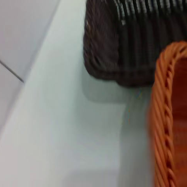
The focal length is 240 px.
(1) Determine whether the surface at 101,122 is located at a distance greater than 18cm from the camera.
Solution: yes
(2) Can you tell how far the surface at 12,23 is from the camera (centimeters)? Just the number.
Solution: 43.8
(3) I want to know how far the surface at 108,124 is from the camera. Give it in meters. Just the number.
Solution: 0.357
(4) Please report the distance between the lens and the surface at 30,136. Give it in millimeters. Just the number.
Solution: 396
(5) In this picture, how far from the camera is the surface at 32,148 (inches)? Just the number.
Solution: 15.1
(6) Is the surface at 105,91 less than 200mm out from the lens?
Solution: no
